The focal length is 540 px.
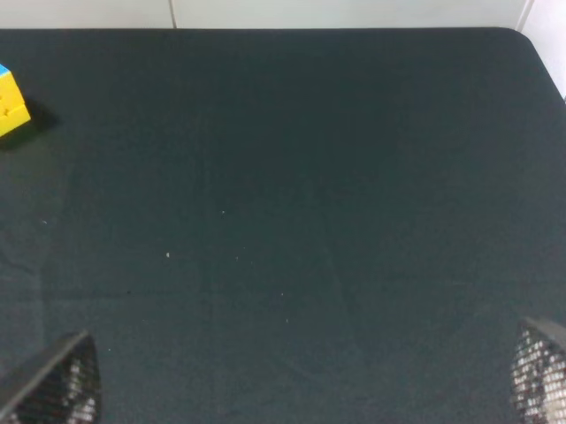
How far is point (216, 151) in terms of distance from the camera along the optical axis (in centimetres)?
50.3

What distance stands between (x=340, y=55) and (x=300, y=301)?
0.323m

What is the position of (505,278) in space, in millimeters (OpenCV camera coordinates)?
(173, 52, 427)

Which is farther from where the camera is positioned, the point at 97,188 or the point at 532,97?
the point at 532,97

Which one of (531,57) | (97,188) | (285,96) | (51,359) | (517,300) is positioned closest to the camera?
(51,359)

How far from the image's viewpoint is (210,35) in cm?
62.3

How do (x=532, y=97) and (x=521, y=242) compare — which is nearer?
(x=521, y=242)

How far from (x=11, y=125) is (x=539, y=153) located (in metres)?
0.498

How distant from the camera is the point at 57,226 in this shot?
0.441m

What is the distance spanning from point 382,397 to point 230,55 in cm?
40.3

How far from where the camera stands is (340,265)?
0.428m

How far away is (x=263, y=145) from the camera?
0.512 meters

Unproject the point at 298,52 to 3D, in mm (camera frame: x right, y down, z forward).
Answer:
(15, -181, 609)

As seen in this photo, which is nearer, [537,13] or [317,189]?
[317,189]

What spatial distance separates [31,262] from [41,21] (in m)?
0.326

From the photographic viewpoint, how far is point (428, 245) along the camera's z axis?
0.444 m

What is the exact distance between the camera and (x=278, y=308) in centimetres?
40.1

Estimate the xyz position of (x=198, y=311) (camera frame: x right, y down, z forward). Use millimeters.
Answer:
(-63, 73, 397)

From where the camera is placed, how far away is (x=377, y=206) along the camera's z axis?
46.9 cm

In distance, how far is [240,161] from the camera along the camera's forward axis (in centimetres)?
49.7

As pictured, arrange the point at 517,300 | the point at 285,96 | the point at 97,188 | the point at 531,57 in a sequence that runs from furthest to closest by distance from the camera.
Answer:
the point at 531,57, the point at 285,96, the point at 97,188, the point at 517,300

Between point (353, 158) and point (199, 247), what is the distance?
0.171 metres

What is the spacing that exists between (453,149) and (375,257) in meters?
0.156
